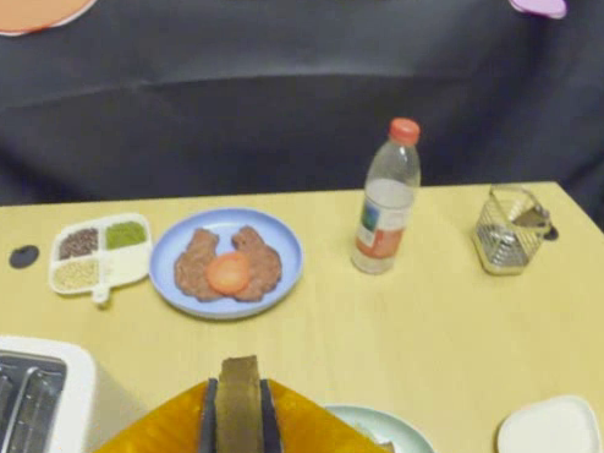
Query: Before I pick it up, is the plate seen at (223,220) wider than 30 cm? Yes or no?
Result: No.
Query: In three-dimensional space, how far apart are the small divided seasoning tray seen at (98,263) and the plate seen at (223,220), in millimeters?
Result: Estimated: 198 mm.
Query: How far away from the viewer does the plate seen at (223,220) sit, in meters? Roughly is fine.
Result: Depth: 0.59 m.
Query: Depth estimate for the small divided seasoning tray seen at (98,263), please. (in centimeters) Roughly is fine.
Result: It's roughly 52 cm from the lens.
